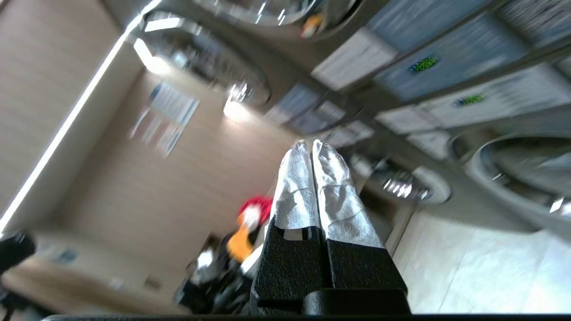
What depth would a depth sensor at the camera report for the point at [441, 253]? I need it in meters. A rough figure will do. 1.6 meters.
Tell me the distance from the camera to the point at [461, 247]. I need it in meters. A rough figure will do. 1.5 meters.
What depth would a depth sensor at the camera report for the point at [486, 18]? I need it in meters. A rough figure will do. 0.4 meters.
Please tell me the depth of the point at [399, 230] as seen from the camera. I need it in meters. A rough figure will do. 2.0 meters.
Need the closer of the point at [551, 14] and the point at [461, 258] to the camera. The point at [551, 14].
